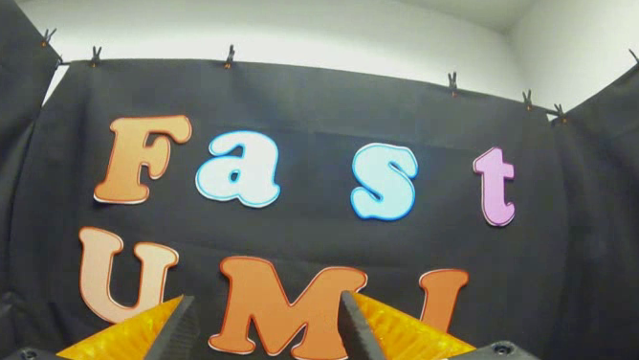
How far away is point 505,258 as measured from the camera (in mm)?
548

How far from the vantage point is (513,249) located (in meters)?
0.545

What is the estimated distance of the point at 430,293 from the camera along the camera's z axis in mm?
537

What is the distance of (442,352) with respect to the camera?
8.0 centimetres

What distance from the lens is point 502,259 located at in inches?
21.57

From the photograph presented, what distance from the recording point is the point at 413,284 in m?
0.537

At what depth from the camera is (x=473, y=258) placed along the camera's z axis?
0.548 meters

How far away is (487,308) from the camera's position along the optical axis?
562mm

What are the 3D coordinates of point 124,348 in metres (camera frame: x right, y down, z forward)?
(-0.062, 0.068, 0.073)

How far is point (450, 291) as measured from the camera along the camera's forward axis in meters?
0.542
